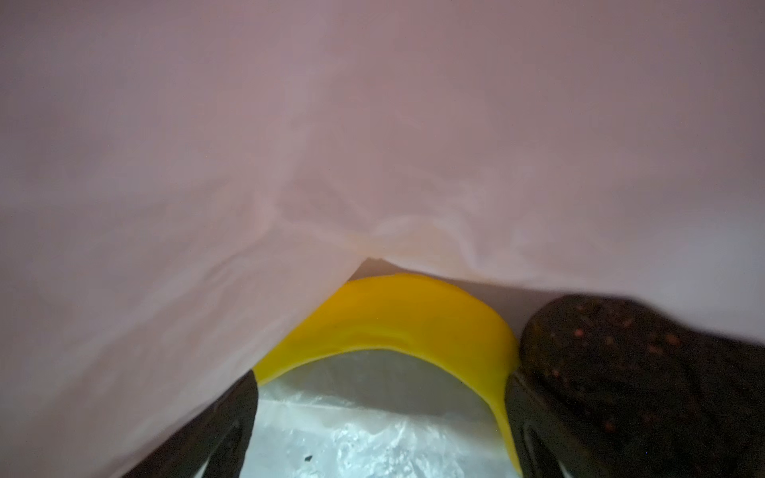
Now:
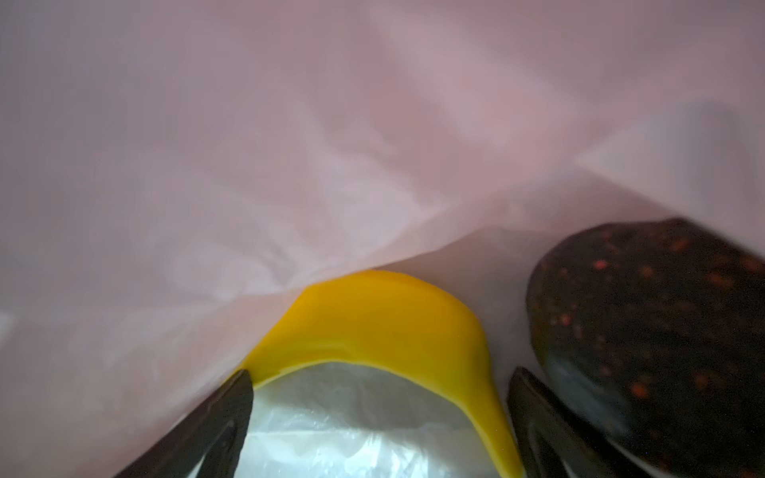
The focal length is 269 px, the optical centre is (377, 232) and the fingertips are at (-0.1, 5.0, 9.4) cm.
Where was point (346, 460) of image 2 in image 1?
[371, 436]
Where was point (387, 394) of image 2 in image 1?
[423, 383]
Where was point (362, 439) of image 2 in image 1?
[387, 420]
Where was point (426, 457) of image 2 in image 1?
[444, 441]
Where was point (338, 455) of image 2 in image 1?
[364, 431]
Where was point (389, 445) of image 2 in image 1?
[412, 427]
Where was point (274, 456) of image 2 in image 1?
[300, 426]
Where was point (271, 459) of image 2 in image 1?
[298, 428]
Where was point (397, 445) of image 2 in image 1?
[419, 429]
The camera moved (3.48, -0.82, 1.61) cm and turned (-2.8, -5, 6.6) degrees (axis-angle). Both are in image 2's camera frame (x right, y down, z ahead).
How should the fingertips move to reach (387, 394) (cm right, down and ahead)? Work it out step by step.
In image 1: (423, 383)
Lens distortion: small
With the camera's turn undone = (423, 383) rotated by (2.8, 5, -6.6) degrees = (462, 362)
Parallax in x = 462 - 387 = 75 px
Pixels from centre = 462 - 377 = 85 px
Depth = (focal length × move right - pixels from centre × move ahead) / parallax = (269 × 3.48 - 85 × 1.61) / 75 = (936.12 - 136.85) / 75 = 799.27 / 75 = 10.7 cm
Right of the camera ≈ 0.4 cm
Down from the camera ≈ 6.0 cm
Offset = (right, down, depth) - fingertips = (0.4, 6.0, 10.7) - (-0.1, 5.0, 9.4) = (0.5, 1.0, 1.3) cm
Would closing now pinch that exact spot? maybe
